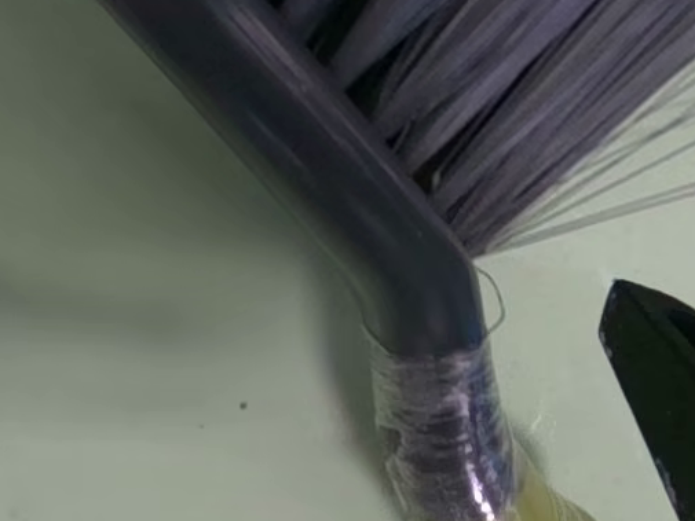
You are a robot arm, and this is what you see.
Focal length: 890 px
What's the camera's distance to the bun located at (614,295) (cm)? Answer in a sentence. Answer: The camera can't see the bun from here.
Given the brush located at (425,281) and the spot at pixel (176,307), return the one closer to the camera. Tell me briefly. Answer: Closer: the brush located at (425,281)
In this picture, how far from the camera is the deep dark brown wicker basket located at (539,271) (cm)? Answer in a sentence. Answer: No deep dark brown wicker basket in view, so I can't say.
